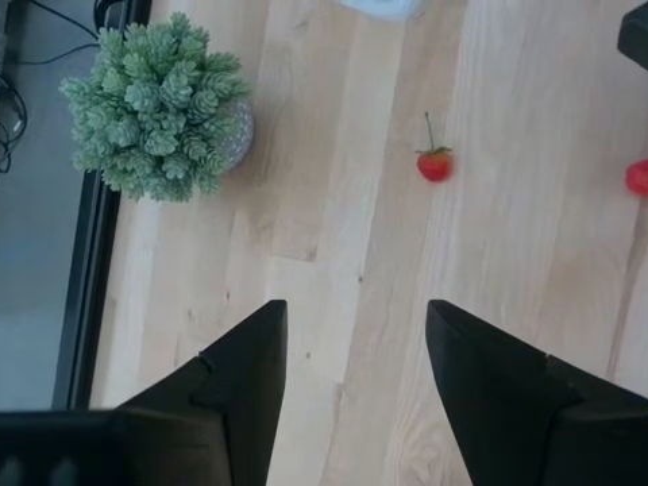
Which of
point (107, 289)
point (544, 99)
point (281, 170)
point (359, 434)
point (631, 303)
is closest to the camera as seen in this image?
point (631, 303)

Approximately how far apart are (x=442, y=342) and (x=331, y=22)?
378mm

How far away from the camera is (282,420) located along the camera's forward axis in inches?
15.81

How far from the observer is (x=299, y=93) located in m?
0.409

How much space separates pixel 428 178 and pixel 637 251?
0.153m

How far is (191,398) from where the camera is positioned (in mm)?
60

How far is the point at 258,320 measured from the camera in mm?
93

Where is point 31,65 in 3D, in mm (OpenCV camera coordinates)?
(-1276, -775, 1884)

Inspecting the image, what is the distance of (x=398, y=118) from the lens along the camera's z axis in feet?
1.213

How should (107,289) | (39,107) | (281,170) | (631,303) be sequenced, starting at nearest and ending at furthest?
1. (631,303)
2. (281,170)
3. (107,289)
4. (39,107)

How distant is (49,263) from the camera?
1.806 metres

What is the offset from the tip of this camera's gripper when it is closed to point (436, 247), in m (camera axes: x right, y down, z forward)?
(0.081, -0.016, 0.243)

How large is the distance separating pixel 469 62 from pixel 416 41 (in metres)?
0.049

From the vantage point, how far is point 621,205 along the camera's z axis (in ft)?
0.994

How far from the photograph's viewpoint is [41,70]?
1859 millimetres

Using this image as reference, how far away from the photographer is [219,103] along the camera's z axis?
1.143 ft

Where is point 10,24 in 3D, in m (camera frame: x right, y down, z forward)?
(-1.382, -0.960, 1.901)

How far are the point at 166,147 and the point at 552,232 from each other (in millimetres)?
289

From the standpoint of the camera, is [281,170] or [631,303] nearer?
[631,303]

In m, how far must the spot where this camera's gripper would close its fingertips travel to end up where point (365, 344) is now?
0.273

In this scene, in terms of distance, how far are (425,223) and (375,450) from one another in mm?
195

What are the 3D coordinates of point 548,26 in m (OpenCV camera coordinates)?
(0.168, -0.162, 0.327)

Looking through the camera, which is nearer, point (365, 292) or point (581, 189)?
point (581, 189)

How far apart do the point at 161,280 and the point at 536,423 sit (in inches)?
17.90

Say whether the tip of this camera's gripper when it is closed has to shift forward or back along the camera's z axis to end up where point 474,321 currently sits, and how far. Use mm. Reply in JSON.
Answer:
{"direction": "back", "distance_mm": 19}

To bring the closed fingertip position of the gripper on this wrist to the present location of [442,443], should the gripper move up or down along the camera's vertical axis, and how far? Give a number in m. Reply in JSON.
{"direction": "down", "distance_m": 0.139}

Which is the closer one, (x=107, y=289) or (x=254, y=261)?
(x=254, y=261)
